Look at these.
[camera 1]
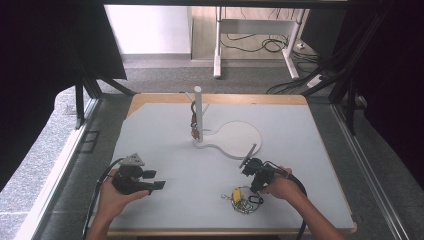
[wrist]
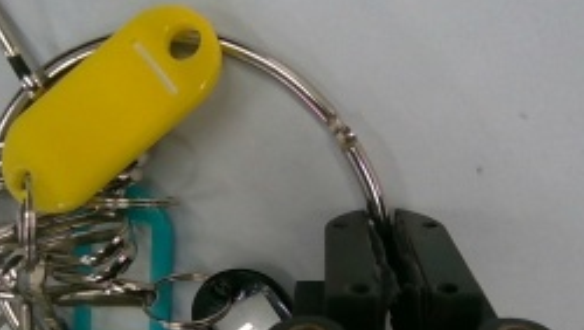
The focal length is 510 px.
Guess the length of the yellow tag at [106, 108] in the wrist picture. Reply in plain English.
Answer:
I make the yellow tag at [106, 108] in the wrist picture about 1.9 inches.
